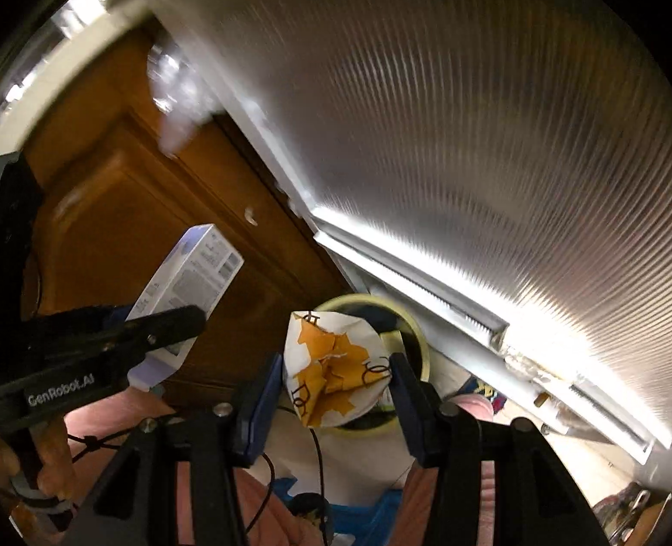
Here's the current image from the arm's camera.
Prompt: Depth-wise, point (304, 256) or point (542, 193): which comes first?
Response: point (542, 193)

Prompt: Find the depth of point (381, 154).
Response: 0.150 metres

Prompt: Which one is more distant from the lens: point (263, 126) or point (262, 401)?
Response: point (263, 126)

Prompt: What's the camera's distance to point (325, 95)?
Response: 0.127 metres

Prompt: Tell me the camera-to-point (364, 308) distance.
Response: 0.473 metres

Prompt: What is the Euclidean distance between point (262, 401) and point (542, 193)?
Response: 0.145 metres

